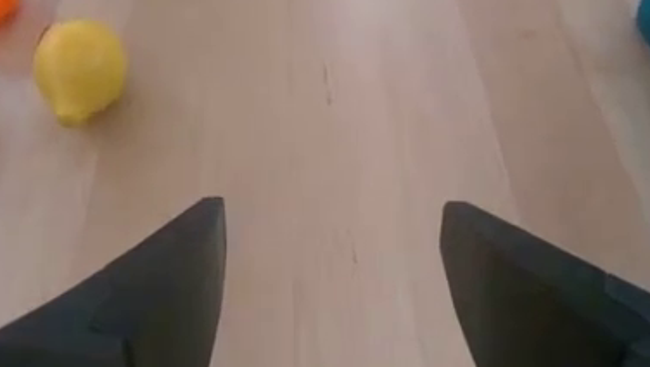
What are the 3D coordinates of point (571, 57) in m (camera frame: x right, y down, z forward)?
(0.121, -0.062, 0.283)

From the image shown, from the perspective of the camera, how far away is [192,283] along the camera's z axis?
0.256ft

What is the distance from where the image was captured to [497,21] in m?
0.299

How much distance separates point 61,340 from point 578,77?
0.274m

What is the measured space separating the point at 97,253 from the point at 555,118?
0.703 feet

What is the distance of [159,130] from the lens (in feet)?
0.897

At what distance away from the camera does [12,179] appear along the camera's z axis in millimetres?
263

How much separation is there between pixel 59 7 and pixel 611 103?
30.9 cm

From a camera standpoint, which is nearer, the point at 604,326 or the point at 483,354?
the point at 604,326

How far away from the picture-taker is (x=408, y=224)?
0.240 meters

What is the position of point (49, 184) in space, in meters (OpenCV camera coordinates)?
(-0.132, 0.001, 0.260)

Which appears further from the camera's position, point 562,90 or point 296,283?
point 562,90

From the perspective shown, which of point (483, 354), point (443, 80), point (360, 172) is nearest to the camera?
point (483, 354)

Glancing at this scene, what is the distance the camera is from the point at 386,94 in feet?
0.911

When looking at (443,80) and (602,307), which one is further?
(443,80)

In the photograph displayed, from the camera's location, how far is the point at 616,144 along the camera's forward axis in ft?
0.839

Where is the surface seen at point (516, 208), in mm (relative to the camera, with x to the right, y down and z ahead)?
(79, 10, 242)

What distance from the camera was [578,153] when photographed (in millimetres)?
255

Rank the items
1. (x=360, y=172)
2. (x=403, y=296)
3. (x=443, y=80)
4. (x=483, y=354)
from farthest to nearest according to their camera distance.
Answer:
(x=443, y=80), (x=360, y=172), (x=403, y=296), (x=483, y=354)

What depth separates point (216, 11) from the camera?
0.316 m

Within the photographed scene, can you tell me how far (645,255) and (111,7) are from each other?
11.84 inches

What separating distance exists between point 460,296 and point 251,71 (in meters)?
0.213

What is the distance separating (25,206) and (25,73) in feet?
0.297
